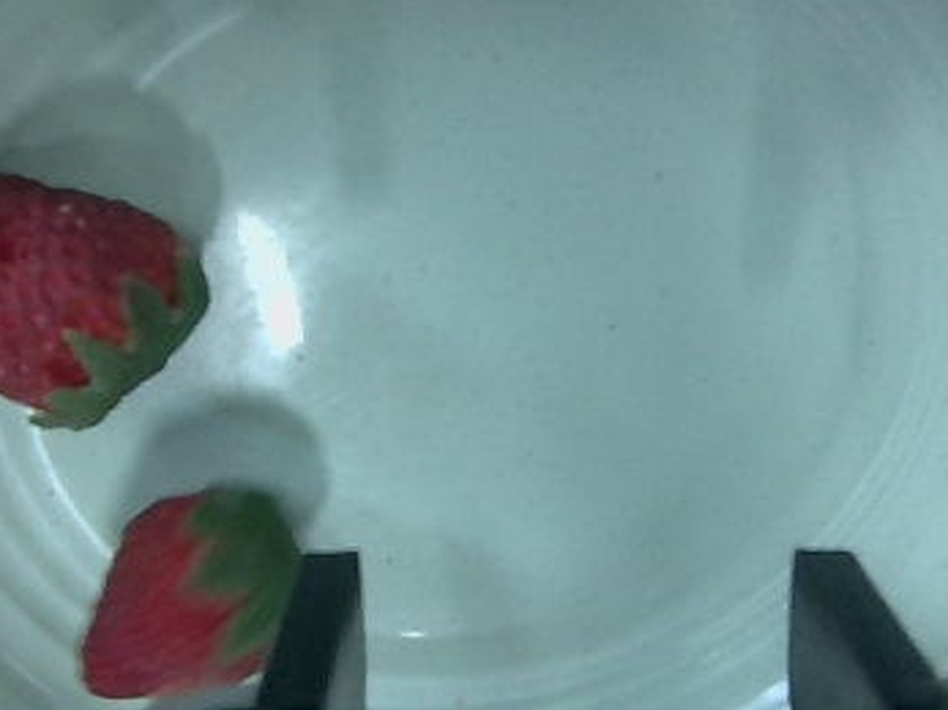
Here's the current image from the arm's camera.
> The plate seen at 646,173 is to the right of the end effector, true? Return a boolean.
True
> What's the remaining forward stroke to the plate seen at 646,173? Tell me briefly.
4 centimetres.
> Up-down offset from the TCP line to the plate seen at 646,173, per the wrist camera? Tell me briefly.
About 5 centimetres up.
